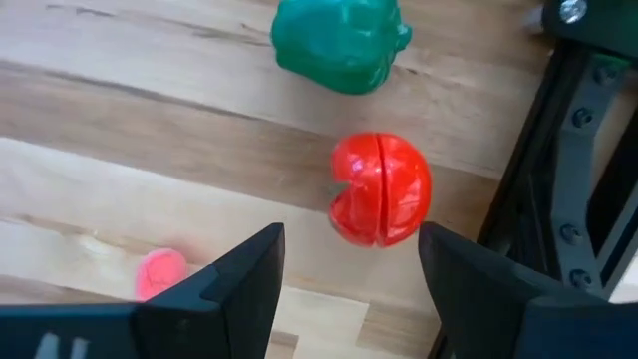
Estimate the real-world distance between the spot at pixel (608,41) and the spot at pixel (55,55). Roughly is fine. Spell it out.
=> Two hundred sixty-five millimetres
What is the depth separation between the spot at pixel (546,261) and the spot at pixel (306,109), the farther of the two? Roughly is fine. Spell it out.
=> Thirty-three millimetres
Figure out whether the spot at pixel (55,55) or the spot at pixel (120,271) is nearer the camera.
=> The spot at pixel (55,55)
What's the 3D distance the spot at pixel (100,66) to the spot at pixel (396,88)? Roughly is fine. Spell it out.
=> One hundred fifty-six millimetres
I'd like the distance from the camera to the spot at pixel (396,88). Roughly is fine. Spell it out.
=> One hundred seventy-two millimetres
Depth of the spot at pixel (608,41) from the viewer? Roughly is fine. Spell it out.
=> One hundred forty millimetres
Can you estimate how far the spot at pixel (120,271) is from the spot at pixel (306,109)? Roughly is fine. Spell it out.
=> One hundred fifty-seven millimetres
